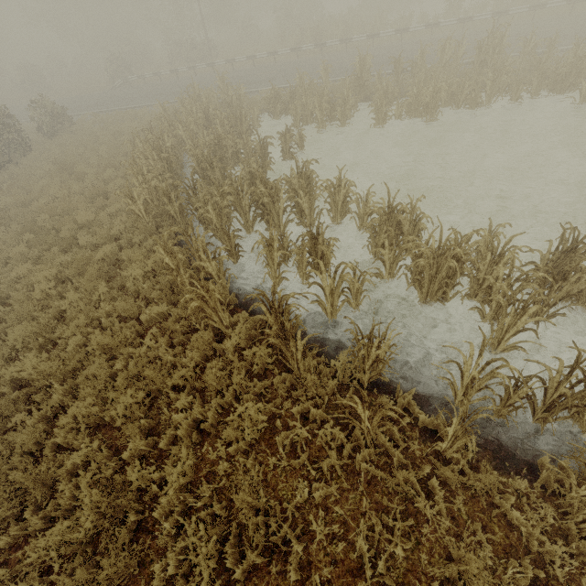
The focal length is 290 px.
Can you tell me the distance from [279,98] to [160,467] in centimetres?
1706

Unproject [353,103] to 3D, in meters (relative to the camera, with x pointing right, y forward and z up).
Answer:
(3.02, 14.53, 9.38)

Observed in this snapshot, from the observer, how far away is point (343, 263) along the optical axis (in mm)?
5184

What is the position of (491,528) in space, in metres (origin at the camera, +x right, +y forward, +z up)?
(2.49, 3.68, -2.96)

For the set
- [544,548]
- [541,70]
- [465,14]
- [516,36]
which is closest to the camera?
[544,548]

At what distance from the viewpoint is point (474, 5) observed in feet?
76.3

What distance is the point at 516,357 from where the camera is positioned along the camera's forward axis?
17.6ft

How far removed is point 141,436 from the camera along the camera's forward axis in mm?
5082

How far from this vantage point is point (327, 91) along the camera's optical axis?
13.8 m

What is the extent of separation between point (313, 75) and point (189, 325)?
19.7 meters

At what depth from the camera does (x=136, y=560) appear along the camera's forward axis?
13.1ft

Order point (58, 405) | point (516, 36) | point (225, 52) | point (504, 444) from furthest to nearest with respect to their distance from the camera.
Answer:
point (225, 52) → point (516, 36) → point (58, 405) → point (504, 444)

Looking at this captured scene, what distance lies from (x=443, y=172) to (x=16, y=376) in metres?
13.5

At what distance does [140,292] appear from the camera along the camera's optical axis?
24.4ft

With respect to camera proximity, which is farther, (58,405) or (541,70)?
(541,70)

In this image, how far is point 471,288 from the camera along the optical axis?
577cm

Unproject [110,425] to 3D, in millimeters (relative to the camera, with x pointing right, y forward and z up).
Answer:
(-3453, 5539, -2501)

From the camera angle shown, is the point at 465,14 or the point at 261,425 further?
the point at 465,14

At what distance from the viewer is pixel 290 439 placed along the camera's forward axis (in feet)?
15.8

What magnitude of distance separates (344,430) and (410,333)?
245 centimetres

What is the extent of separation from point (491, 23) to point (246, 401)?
30.4m
